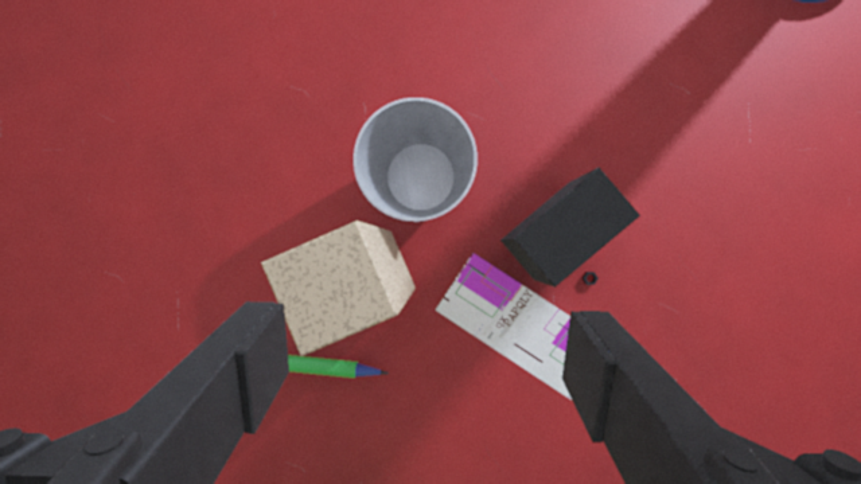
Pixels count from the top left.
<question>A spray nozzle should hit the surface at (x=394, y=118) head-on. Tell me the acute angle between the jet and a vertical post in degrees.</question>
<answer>about 82 deg</answer>
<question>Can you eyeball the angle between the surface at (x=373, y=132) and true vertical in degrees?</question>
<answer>about 7 deg</answer>
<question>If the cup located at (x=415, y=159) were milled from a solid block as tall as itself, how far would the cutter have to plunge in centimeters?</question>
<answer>about 6 cm</answer>
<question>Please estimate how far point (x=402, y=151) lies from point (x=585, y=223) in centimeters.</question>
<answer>about 14 cm</answer>
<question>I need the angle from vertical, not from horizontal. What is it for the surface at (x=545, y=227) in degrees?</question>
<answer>about 90 deg</answer>
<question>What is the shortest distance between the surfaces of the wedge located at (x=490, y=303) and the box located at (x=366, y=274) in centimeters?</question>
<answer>about 2 cm</answer>
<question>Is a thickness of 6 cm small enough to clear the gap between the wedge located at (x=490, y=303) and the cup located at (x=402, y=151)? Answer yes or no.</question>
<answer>no</answer>
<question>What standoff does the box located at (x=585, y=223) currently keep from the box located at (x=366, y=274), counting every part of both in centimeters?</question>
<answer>about 7 cm</answer>
